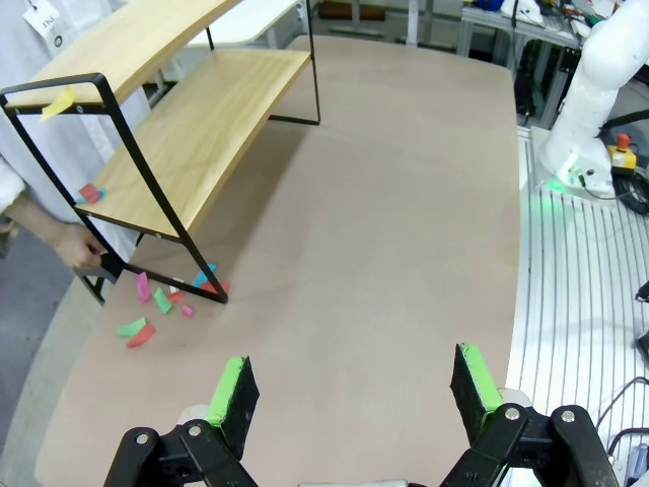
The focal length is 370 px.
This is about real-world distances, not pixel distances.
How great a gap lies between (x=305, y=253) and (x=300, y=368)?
0.567 ft

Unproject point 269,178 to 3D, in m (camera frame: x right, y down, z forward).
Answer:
(-0.106, -0.126, 0.631)

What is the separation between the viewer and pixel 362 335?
469 millimetres

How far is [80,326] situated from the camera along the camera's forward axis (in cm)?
140.0

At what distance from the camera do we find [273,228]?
0.568 meters

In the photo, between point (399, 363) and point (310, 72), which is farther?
point (310, 72)

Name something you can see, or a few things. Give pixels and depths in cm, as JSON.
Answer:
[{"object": "rack", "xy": [194, 132], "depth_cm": 46.4}]

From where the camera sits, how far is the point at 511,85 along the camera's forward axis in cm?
77.8

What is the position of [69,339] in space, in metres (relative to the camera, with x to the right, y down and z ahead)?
(-1.201, 0.410, 1.366)

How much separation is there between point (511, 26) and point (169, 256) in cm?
178.5

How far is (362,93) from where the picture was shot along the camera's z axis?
2.480ft

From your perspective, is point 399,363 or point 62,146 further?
point 62,146

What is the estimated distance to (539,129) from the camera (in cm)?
87.7

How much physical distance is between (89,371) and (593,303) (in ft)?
2.994

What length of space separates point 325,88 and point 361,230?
0.399m

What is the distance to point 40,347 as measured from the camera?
1340 millimetres

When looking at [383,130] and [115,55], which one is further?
[383,130]

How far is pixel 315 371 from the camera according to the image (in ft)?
1.462
